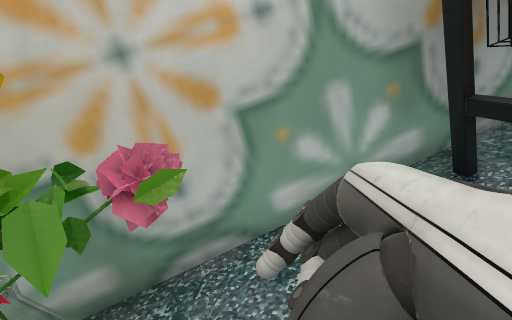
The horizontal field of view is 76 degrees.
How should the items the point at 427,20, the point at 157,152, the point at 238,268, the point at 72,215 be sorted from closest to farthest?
the point at 157,152
the point at 72,215
the point at 238,268
the point at 427,20

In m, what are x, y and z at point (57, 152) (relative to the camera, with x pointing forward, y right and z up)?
(0.289, -0.173, 0.007)

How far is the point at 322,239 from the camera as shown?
16.8 cm

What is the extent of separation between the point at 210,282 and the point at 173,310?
0.043 meters

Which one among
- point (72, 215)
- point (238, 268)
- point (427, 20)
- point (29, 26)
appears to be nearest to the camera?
point (29, 26)

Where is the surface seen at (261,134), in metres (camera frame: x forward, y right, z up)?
(0.347, 0.006, 0.027)

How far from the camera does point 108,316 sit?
331 mm

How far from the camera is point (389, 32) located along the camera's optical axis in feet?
1.190

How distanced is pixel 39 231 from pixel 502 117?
14.28 inches

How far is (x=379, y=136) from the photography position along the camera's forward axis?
0.398 m

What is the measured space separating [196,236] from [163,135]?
0.116 meters

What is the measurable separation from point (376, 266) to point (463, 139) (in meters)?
0.338

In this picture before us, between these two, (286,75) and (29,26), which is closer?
(29,26)

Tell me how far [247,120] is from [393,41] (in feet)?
0.617

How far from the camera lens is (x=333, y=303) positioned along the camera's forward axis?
8.0cm

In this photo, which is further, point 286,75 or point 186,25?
point 286,75

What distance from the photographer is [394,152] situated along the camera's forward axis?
41.3cm

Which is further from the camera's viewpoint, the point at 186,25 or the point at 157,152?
the point at 186,25

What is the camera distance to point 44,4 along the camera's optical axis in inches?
10.10

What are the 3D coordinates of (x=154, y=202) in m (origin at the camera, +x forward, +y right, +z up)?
(0.184, -0.056, -0.024)

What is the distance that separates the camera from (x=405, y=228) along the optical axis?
0.081 meters

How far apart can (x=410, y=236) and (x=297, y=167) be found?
296 millimetres

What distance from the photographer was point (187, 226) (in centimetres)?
34.9
